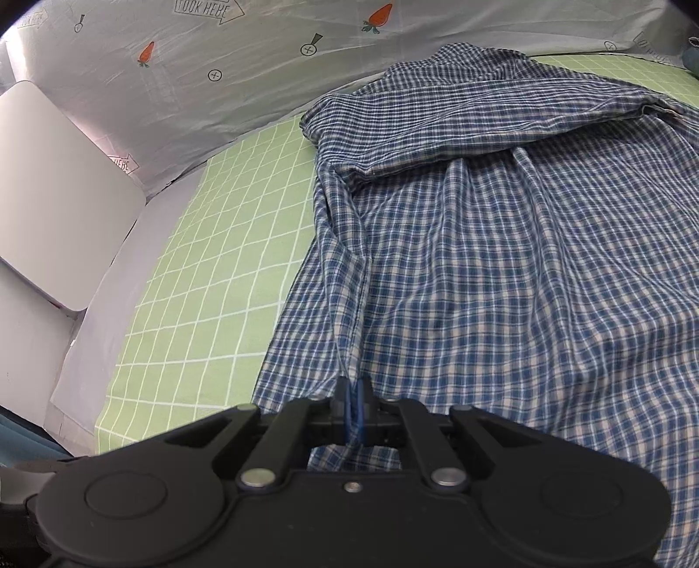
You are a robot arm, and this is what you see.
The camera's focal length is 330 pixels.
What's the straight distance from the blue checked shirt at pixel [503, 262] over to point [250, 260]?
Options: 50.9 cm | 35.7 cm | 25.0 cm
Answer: 25.0 cm
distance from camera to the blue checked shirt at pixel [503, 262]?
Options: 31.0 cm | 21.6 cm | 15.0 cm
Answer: 21.6 cm
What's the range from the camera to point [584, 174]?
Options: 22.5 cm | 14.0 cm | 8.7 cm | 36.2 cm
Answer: 22.5 cm
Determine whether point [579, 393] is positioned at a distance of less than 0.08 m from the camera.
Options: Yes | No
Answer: No
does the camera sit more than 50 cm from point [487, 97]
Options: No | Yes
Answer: No
